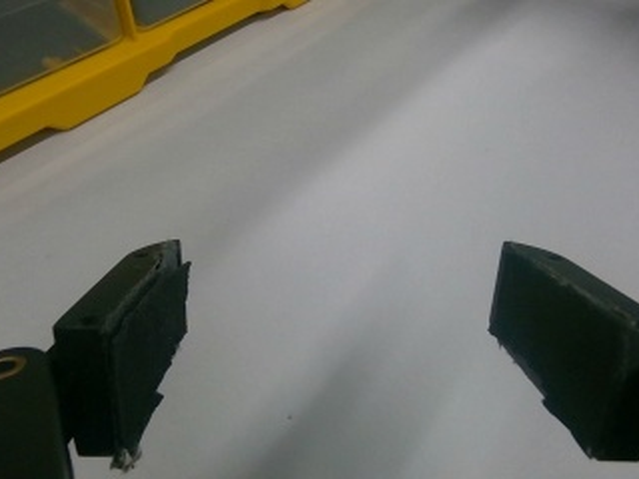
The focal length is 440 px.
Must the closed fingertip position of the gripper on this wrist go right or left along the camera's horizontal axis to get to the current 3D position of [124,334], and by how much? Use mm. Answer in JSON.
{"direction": "left", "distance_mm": 36}

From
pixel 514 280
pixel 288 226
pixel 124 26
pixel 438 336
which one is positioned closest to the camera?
pixel 514 280

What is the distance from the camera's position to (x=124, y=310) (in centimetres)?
6.9

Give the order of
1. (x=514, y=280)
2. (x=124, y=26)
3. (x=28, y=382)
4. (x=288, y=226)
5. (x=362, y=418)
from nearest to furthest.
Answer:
(x=28, y=382) → (x=514, y=280) → (x=362, y=418) → (x=288, y=226) → (x=124, y=26)

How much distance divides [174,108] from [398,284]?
164 mm

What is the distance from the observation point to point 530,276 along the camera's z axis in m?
0.089

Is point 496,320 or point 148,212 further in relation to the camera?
point 148,212

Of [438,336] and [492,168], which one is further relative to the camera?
[492,168]

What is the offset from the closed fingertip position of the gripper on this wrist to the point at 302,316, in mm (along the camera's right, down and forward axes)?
(-12, 25, 72)

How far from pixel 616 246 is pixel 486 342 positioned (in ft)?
0.324

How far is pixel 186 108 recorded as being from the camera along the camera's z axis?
25.3 cm

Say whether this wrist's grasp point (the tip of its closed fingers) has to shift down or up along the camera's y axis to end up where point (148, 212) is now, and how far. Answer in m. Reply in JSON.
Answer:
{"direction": "up", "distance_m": 0.021}

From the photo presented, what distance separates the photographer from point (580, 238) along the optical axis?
0.749ft

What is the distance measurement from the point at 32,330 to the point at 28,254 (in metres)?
0.039

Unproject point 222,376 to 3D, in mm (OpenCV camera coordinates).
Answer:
(-38, 53, 168)

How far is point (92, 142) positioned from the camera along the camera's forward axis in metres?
0.230

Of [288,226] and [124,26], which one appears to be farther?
[124,26]

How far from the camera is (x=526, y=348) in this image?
9.0 cm

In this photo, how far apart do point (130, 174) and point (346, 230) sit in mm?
115

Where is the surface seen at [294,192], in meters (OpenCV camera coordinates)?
(-0.013, -0.024, 0.226)

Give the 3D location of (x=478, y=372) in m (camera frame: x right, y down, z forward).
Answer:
(0.065, 0.055, 0.181)

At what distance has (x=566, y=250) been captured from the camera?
0.223 metres

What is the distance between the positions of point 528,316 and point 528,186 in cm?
17.9

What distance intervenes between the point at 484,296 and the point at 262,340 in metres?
0.103

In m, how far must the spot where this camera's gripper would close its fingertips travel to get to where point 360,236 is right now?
0.102

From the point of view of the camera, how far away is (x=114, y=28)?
23.6 centimetres

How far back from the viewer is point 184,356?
171 mm
